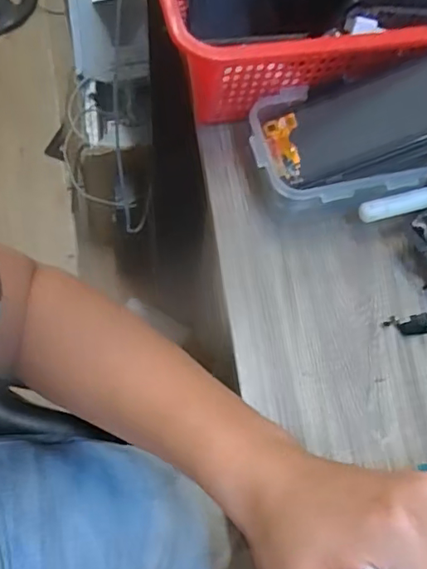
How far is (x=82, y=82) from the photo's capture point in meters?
1.06

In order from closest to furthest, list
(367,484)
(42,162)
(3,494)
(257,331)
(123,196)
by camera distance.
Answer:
(367,484), (257,331), (3,494), (123,196), (42,162)

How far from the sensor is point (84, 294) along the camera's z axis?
1.222 ft

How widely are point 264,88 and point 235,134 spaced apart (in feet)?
0.16

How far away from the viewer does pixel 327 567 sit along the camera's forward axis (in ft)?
0.68

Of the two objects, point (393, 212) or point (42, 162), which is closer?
point (393, 212)

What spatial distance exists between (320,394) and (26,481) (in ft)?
0.89

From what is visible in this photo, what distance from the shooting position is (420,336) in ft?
1.36

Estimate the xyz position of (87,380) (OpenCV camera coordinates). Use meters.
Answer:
(-0.078, 0.060, 0.331)

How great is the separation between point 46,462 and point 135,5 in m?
0.89

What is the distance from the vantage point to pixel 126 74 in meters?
1.11

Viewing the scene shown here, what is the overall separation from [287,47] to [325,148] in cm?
7.4

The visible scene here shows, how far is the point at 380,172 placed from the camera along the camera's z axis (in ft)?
1.36

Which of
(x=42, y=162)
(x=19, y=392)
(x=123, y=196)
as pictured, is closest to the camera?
(x=19, y=392)

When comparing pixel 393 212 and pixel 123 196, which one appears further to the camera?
pixel 123 196

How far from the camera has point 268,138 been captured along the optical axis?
0.43m

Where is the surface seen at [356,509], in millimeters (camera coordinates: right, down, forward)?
(59, 93, 216)

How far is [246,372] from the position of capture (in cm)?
39.3

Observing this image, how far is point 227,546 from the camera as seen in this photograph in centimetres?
48.3

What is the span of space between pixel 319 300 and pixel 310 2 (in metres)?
0.22

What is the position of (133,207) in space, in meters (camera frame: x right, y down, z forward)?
(-0.146, -0.132, 1.004)

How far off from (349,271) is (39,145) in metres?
1.13

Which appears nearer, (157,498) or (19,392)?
(157,498)
